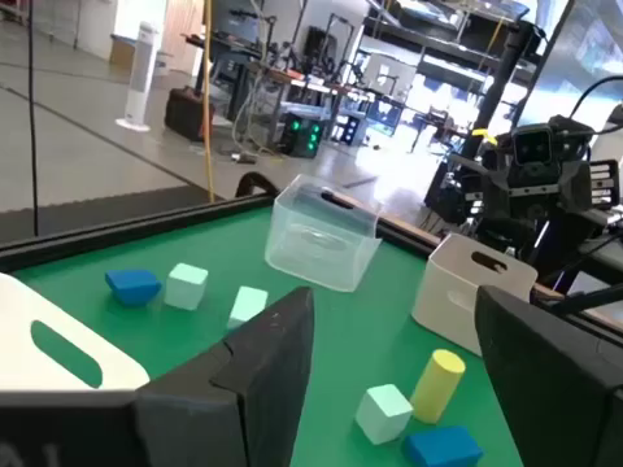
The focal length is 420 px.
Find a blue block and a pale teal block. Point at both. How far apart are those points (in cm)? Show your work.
Blue block: pixel (444, 446), depth ≈ 33.4 cm
Pale teal block: pixel (383, 414), depth ≈ 32.1 cm
Difference in the image plane ≈ 5.9 cm
Depth difference = 33.4 - 32.1 = 1.3 cm
Straight-line distance = √(difference in the image plane² + depth difference²) = √(5.9² + 1.3²) = 6.0 cm
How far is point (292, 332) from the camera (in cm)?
8.2
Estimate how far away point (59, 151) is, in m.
2.771
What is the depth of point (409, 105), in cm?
456.6
